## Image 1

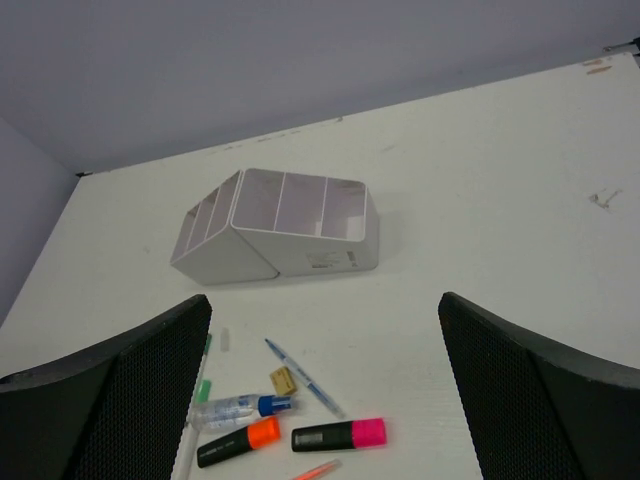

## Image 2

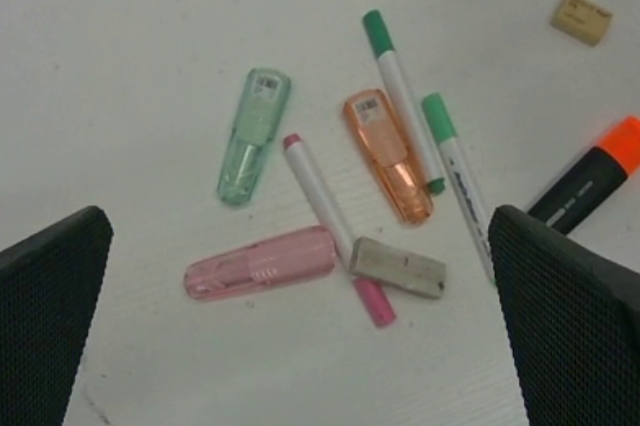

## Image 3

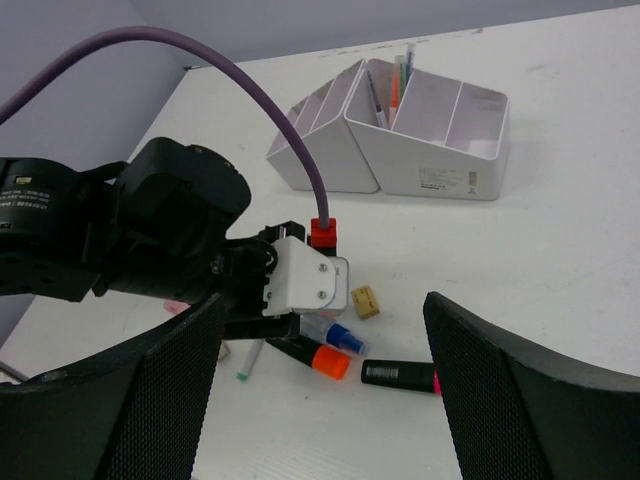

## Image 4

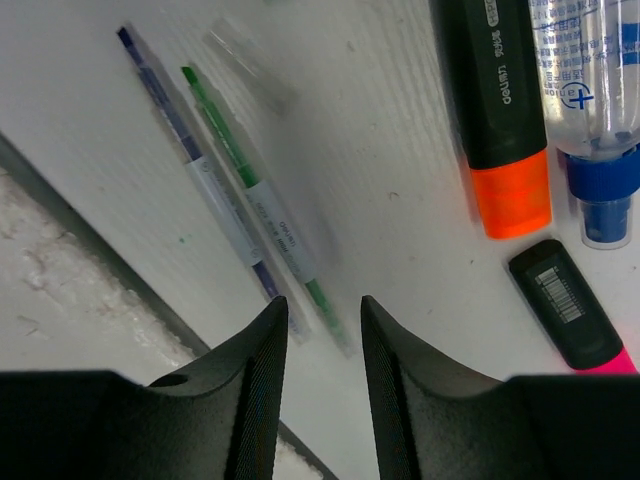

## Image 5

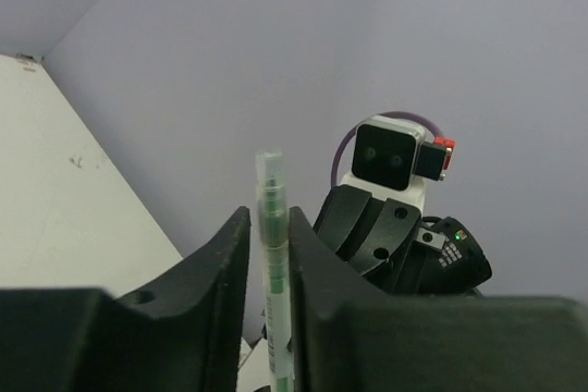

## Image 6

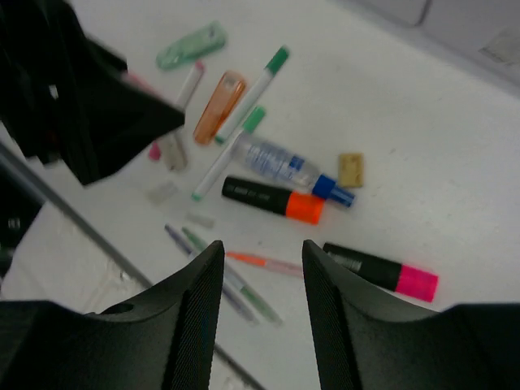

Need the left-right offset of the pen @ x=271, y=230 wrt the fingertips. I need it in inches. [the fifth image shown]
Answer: 0.1 inches right.
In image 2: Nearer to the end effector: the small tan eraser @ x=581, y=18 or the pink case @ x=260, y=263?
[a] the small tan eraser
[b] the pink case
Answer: [b] the pink case
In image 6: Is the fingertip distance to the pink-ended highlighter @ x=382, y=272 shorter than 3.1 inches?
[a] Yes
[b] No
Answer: [b] No
